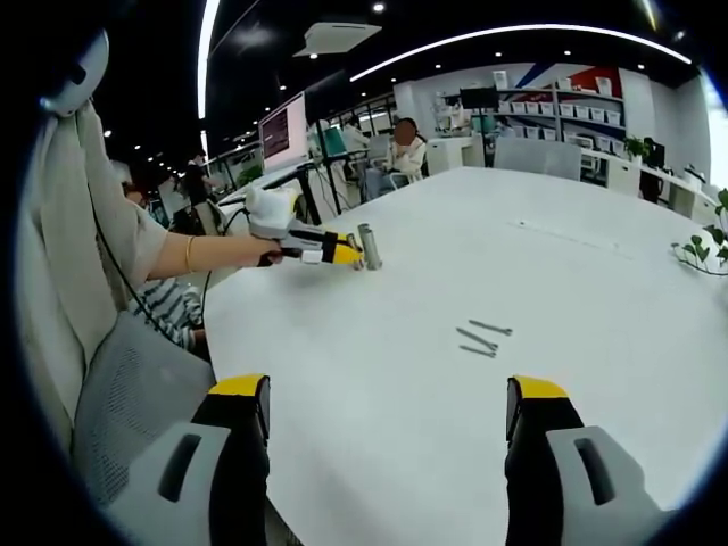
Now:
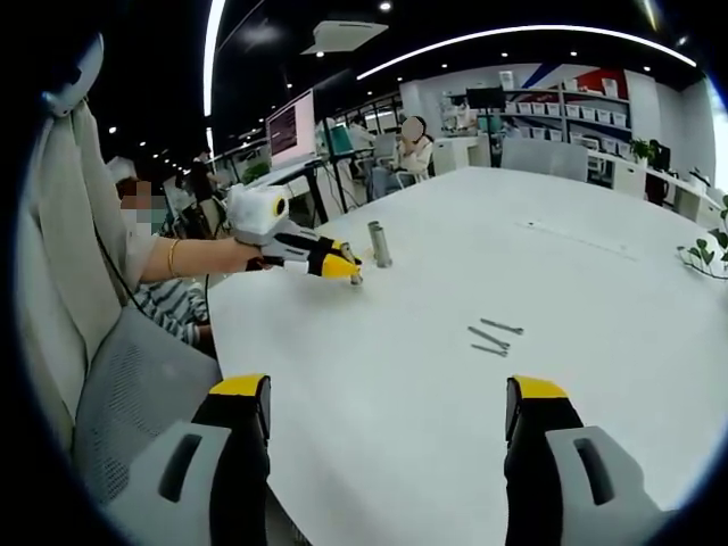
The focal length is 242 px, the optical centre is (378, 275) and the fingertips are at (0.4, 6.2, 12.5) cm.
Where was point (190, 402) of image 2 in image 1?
[186, 404]
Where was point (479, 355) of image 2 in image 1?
[468, 356]
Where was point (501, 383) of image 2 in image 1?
[500, 383]
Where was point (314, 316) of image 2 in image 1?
[310, 315]
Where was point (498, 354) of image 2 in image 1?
[486, 355]
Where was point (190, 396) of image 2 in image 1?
[186, 399]
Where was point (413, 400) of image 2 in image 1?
[403, 401]
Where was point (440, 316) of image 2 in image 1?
[430, 317]
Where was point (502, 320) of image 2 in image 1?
[490, 321]
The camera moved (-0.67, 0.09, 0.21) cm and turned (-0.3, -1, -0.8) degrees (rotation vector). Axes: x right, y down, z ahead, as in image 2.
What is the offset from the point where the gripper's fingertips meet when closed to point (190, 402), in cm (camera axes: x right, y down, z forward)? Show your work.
In image 1: (186, 404)
Lens distortion: too large to triangulate
Depth ≈ 19.2 cm
Right of the camera ≈ -22.5 cm
Down from the camera ≈ 15.1 cm
From the fingertips = (right, down, depth) − fingertips = (-22.5, 15.1, 19.2) − (0.4, 6.2, 12.5) = (-22.9, 8.9, 6.7) cm
If I closed now, would that point be between the fingertips? no
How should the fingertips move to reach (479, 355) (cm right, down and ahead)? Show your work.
In image 1: (468, 356)
Lens distortion: small
Corrected for the turn = (468, 356) rotated by (0.3, 1, 0.8) degrees = (472, 356)
Disparity in x = 472 − 479 = -7 px, too small to triangulate
Depth ≈ 21.8 cm
Right of the camera ≈ 10.2 cm
Down from the camera ≈ 8.1 cm
From the fingertips = (right, down, depth) − fingertips = (10.2, 8.1, 21.8) − (0.4, 6.2, 12.5) = (9.8, 1.9, 9.3) cm
If I closed now, would that point be between the fingertips? no
